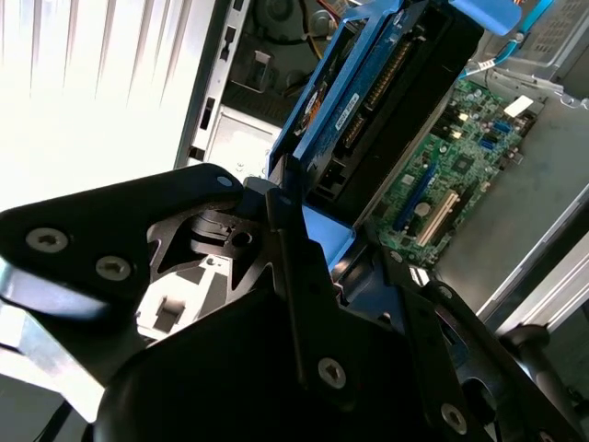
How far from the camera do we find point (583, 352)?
1818 mm

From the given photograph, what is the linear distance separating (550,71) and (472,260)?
0.237 m

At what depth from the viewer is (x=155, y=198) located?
0.292 feet

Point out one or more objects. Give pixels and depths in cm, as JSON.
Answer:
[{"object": "disk", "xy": [387, 102], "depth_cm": 12.7}]

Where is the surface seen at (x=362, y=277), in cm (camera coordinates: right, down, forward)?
(2.4, 2.1, 12.9)

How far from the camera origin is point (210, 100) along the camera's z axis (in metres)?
0.287

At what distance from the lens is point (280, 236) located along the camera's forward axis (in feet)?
0.314

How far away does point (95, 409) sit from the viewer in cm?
6.2

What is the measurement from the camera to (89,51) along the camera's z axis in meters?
0.429

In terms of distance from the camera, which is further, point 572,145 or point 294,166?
point 572,145

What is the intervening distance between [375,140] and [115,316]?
0.102 m

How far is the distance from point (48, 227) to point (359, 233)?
0.339ft

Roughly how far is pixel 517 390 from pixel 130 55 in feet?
1.591

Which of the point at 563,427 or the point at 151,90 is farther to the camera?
the point at 151,90

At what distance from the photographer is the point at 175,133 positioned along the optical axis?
18.68 inches

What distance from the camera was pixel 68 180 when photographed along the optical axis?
513 mm

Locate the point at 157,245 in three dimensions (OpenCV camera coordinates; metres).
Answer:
(-0.034, 0.007, 0.091)

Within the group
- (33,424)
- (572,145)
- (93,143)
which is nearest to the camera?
(572,145)
